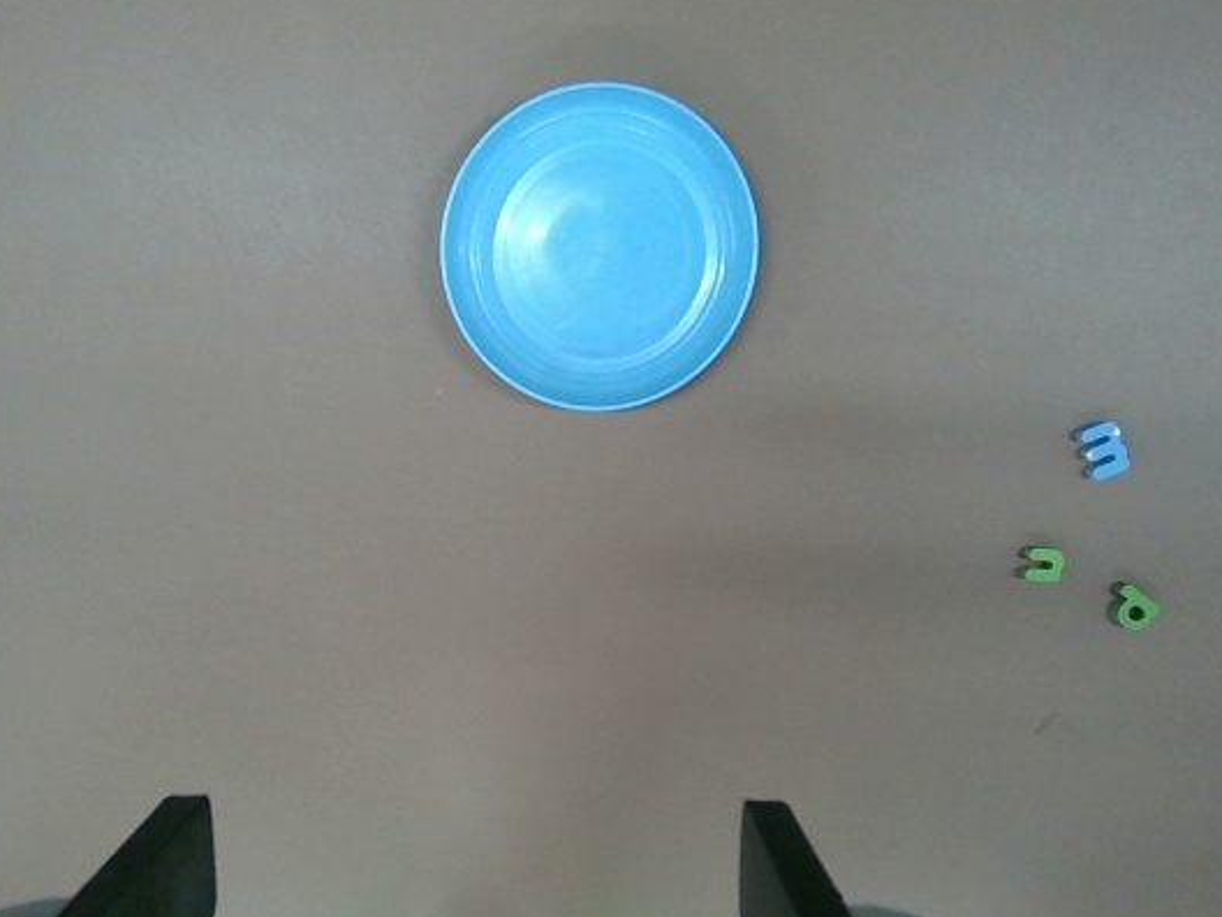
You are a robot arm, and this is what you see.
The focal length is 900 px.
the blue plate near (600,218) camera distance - 57.7 cm.
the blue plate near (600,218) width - 20.1 cm.
